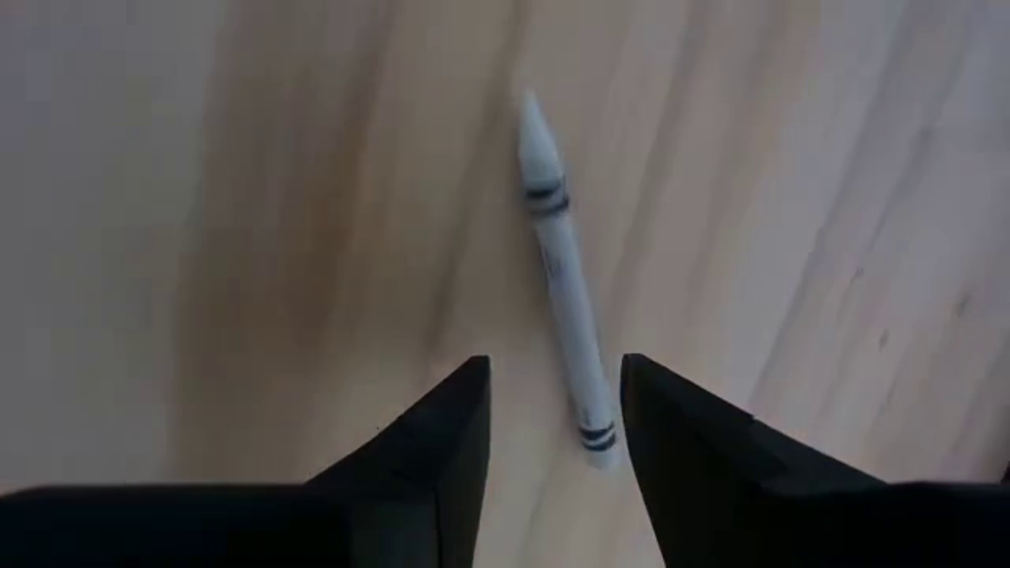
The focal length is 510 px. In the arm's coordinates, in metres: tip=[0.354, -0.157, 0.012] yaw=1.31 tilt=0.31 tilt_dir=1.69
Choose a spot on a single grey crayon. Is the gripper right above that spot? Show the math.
Single grey crayon: pixel (564, 281)
Going straight down, the gripper lands at: (538, 352)
Error right in the picture ≈ 0.005 m
Error up in the picture ≈ 0.017 m
Picture right, in the arm's axes = (cos(yaw), sin(yaw)) = (cos(1.31), sin(1.31)) = (0.258, 0.966)
Picture up, in the arm's axes = (-sin(yaw), cos(yaw)) = (-0.966, 0.258)
Move = error right * picture right + error up * picture up = 0.005 * (0.258, 0.966) + 0.017 * (-0.966, 0.258) = (-0.015, 0.009) m
New position = tip + move = (0.354, -0.157) + (-0.015, 0.009) = (0.339, -0.148) m
Distance to move = sqrt((-0.015)^2 + 0.009^2) = 0.017 m
Lined up (within 0.02 m)? 0.017 < 0.02, so yes
